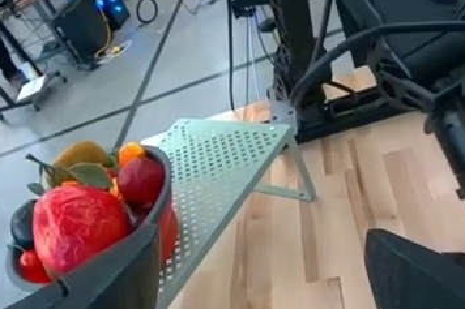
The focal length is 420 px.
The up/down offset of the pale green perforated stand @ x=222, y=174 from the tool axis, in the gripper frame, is 5.1 inches down.
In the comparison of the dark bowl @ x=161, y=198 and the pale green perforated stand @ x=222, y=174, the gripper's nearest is the dark bowl.
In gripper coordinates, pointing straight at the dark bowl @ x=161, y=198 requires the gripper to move down.
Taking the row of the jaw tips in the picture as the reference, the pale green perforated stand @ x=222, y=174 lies above it.
